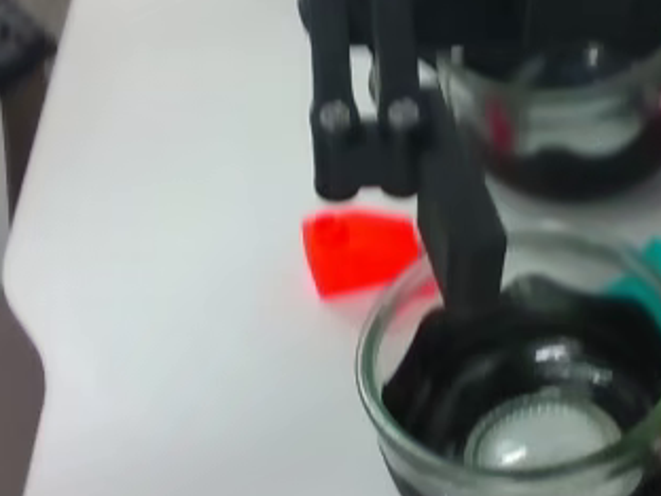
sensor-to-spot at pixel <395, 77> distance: 22.4 centimeters
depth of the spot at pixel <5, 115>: 84.9 centimeters
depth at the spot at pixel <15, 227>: 43.1 centimeters
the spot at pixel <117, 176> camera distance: 43.9 centimeters
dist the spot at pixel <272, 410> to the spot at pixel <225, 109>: 13.9 centimeters
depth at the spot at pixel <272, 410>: 35.1 centimeters
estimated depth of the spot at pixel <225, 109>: 45.2 centimeters
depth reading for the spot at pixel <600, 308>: 31.7 centimeters
